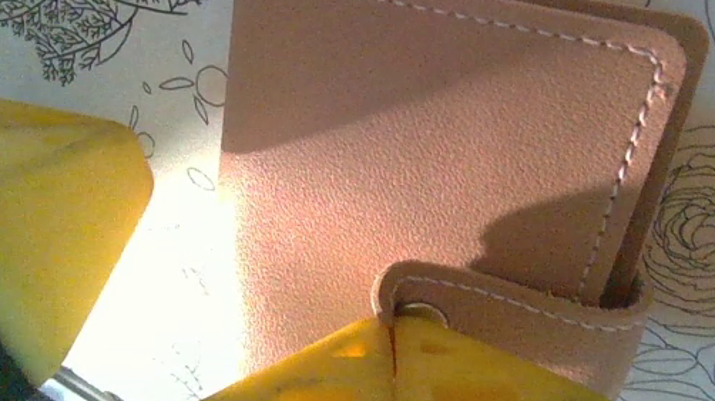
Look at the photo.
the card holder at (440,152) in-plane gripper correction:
0.007 meters to the right; 0.033 meters up.
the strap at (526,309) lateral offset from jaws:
0.020 meters to the right.
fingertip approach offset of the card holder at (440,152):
0.008 meters.
